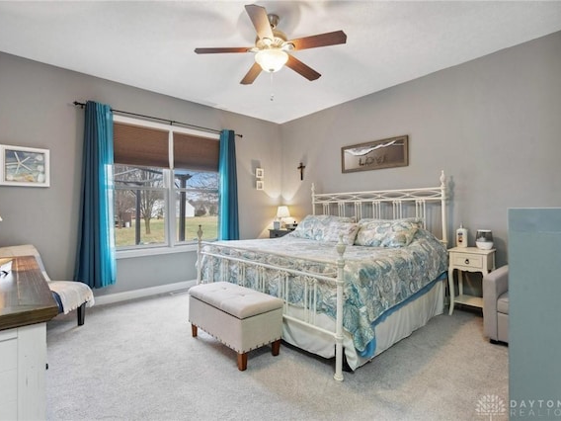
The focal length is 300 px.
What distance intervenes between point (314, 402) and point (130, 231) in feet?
11.0

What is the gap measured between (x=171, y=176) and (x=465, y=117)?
3.90 metres

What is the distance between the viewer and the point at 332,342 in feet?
7.38

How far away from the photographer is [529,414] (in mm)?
988

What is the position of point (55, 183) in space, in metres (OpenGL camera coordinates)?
(-2.62, 0.32, -3.39)

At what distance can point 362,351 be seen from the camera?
213 centimetres

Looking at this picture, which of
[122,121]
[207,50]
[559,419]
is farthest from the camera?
[122,121]

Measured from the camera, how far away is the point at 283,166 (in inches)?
228

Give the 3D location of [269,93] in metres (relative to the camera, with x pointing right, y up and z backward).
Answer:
(-0.17, 1.67, -4.28)

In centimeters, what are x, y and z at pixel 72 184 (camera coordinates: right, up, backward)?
(-250, 31, -351)

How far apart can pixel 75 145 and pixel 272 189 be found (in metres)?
3.18

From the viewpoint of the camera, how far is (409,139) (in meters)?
4.04

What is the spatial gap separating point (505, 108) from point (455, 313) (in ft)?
7.56

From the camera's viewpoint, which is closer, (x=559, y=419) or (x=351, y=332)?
(x=559, y=419)

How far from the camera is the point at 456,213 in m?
3.65

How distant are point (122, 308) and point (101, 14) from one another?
308 cm

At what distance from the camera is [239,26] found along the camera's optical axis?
2703mm

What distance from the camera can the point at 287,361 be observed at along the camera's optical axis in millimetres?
2383

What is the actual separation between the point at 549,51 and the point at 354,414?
376 cm

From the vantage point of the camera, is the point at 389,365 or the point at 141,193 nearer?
the point at 389,365

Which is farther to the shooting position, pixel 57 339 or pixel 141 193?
pixel 141 193

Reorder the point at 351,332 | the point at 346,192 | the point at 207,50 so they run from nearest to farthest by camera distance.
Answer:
the point at 351,332
the point at 207,50
the point at 346,192

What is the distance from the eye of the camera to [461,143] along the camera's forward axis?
3614 mm
